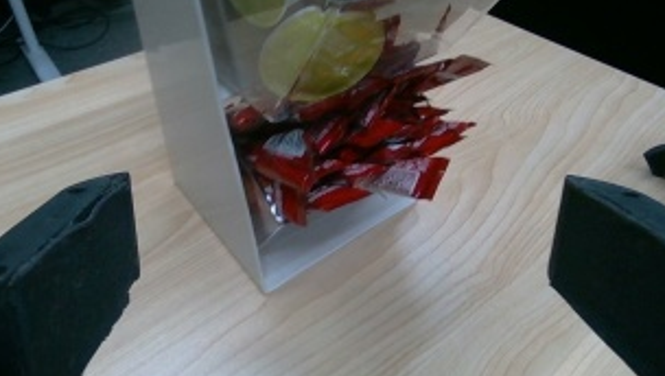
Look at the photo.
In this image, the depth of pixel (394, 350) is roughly 278 mm.
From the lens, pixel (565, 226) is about 94 mm away.
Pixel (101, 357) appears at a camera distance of 258 mm.
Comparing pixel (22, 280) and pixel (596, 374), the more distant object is pixel (596, 374).
